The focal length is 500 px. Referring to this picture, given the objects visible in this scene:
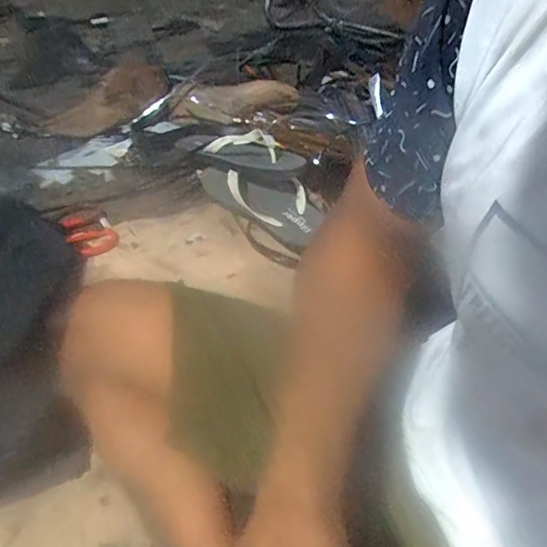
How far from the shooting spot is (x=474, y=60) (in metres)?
0.231

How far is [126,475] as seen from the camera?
0.437 m

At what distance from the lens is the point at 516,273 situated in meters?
0.223

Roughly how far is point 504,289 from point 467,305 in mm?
30

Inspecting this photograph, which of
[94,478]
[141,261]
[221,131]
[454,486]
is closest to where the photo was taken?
[454,486]

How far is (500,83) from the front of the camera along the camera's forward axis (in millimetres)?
222

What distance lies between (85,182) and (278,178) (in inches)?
12.52

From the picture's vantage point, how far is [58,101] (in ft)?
2.868

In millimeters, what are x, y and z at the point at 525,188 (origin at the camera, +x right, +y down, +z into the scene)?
(110, -37, 215)

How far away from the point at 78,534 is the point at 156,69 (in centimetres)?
81.0

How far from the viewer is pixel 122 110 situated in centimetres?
88.1

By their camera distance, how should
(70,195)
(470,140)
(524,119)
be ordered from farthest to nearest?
1. (70,195)
2. (470,140)
3. (524,119)

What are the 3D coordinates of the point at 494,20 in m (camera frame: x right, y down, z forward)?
(0.099, -0.114, 0.220)

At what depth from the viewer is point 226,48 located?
41.03 inches

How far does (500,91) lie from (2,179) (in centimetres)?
74.2

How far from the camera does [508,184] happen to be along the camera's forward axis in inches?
8.73

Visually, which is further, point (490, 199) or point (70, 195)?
point (70, 195)

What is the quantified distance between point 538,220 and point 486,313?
5.5cm

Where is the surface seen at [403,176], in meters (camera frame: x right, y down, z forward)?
(0.082, -0.061, 0.312)

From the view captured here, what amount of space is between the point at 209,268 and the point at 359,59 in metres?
0.633

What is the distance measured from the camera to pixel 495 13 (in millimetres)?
219

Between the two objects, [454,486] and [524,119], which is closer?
[524,119]

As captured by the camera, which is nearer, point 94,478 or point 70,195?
point 94,478
